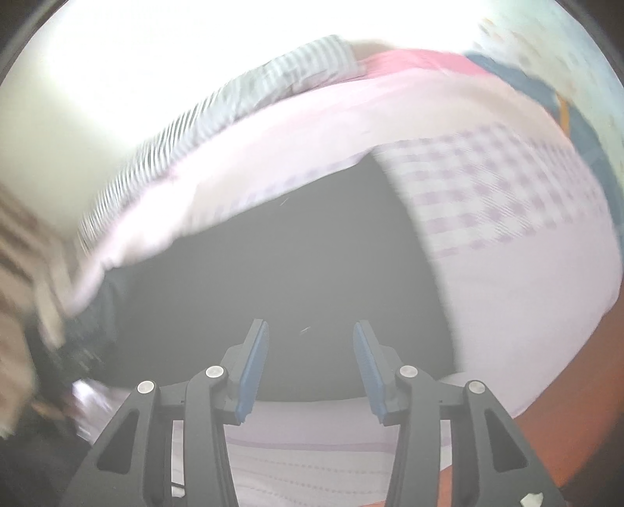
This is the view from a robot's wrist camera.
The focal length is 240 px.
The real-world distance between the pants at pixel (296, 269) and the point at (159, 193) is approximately 16.2 inches.
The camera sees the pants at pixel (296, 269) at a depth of 7.1 inches.
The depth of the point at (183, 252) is 10.0 inches.
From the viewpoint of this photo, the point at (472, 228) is 5.7 inches away.
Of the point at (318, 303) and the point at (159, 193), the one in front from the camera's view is the point at (318, 303).
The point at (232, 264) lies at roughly 8.3 inches from the camera.
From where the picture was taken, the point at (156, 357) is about 7.8 inches away.
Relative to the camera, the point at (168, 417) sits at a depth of 2.3 inches.
